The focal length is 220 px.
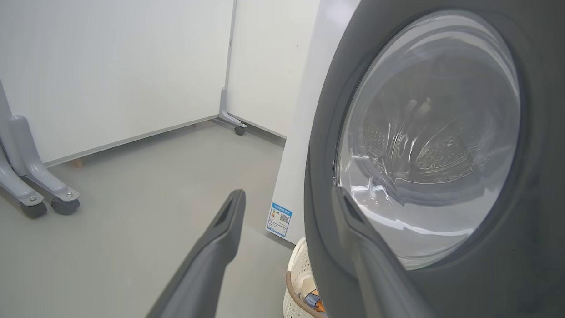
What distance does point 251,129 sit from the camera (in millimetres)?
1409

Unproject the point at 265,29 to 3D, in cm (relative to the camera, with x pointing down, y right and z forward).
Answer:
(-61.9, -8.1, 108.2)

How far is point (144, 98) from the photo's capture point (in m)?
0.880

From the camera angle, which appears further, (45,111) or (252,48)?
(252,48)

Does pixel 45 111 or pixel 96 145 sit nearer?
pixel 45 111

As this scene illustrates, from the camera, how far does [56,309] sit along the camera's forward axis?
414 millimetres

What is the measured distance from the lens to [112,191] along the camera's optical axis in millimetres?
727

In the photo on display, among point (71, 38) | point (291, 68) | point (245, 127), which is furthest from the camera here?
point (245, 127)

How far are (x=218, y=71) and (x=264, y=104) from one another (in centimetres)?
29.1

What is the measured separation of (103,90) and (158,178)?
34.3 centimetres

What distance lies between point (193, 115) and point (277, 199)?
2.484ft

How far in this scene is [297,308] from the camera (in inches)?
16.29

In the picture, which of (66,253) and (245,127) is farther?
(245,127)

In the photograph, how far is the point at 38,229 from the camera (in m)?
0.551

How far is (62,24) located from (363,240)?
2.904 ft

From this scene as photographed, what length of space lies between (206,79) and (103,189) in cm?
67.7

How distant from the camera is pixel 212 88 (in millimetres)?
1190

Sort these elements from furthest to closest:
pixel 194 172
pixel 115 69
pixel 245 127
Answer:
pixel 245 127 > pixel 194 172 > pixel 115 69

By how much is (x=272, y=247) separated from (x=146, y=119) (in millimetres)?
728

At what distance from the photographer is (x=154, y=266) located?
543mm

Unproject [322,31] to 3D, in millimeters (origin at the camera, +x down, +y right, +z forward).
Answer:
(-255, 79, 451)

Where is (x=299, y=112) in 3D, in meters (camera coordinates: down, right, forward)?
(-0.108, 0.039, 0.521)

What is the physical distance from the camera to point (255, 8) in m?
1.065
